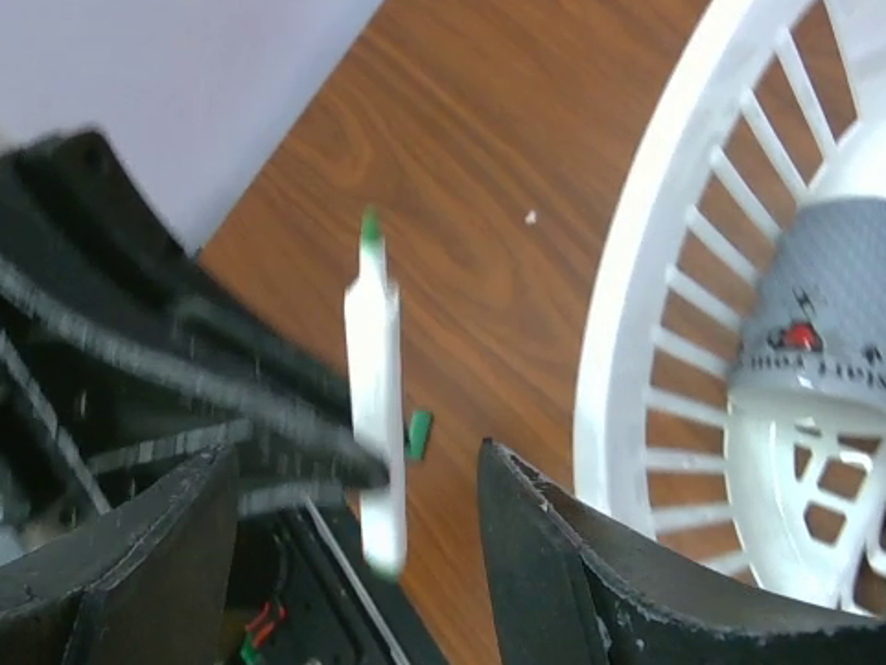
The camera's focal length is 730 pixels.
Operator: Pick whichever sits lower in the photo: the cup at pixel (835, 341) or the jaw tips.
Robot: the jaw tips
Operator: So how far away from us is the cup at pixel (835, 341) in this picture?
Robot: 27.1 cm
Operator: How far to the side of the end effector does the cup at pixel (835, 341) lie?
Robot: 18.1 cm to the right
